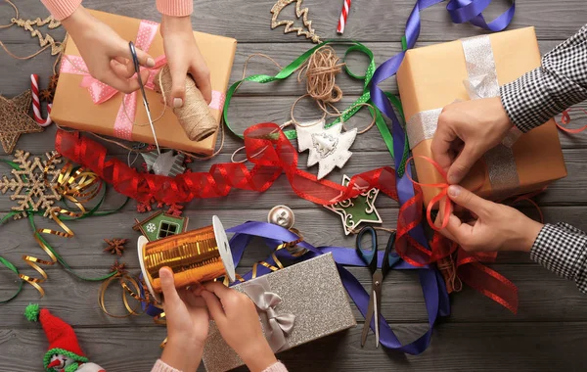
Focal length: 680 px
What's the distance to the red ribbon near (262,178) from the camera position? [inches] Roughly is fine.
39 in.

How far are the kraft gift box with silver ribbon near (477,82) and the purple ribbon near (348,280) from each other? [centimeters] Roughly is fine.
32 cm.

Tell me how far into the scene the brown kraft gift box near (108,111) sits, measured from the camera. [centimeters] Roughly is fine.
95 cm.

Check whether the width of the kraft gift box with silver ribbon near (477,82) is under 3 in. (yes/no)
No.

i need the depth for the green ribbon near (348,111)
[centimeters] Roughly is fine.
101 cm.

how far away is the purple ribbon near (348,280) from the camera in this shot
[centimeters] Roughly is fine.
96 cm.

